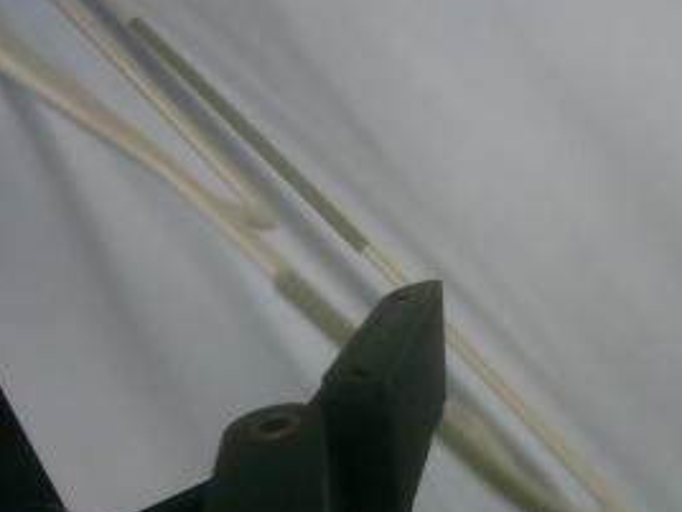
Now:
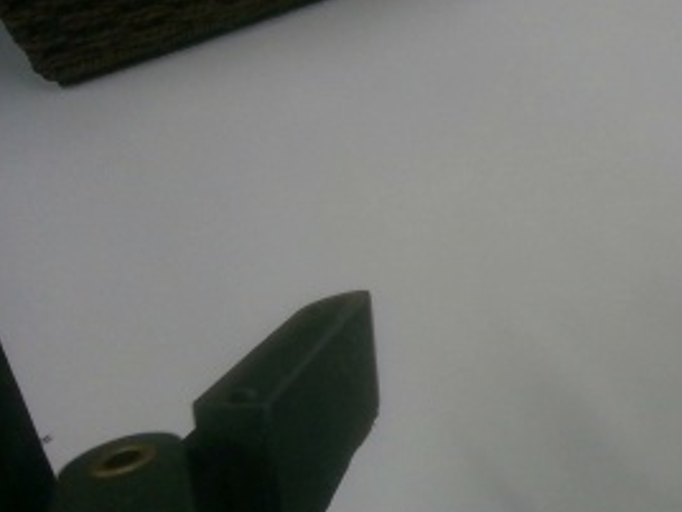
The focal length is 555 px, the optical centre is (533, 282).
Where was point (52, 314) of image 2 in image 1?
out of view
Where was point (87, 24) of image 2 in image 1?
out of view
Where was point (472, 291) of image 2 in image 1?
[372, 204]
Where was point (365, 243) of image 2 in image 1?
[272, 139]
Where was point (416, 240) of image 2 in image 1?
[323, 142]
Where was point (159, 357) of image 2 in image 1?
[67, 241]
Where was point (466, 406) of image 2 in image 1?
[354, 317]
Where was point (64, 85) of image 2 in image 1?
out of view
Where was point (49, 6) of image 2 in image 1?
out of view
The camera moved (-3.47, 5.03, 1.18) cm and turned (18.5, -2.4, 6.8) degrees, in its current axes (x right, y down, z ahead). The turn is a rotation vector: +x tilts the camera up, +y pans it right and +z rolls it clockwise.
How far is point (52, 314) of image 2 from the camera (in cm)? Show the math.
In image 1: out of view, so can't triangulate
Estimated depth: about 22.5 cm
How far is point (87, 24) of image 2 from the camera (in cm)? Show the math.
In image 1: out of view, so can't triangulate
Estimated depth: about 30.1 cm
